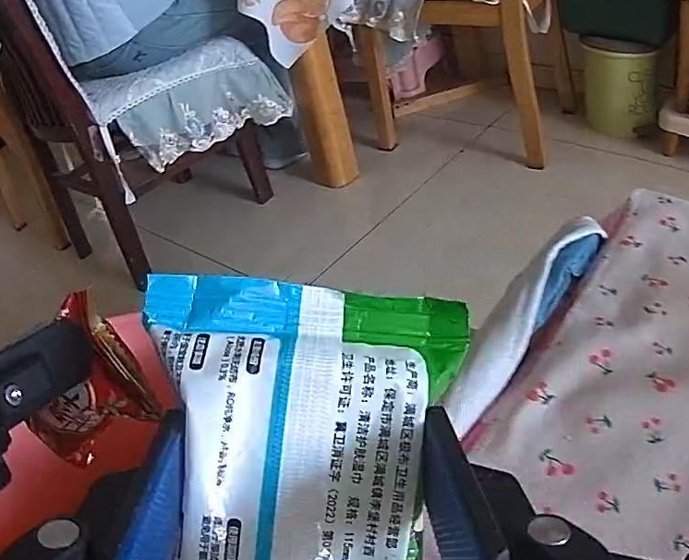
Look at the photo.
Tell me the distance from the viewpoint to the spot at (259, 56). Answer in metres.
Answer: 1.214 metres
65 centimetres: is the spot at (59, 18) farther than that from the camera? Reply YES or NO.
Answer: YES
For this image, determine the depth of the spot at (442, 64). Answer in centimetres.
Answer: 175.8 centimetres
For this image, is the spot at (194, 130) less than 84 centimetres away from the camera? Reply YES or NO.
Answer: NO
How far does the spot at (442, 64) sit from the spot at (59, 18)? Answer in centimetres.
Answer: 120.9 centimetres
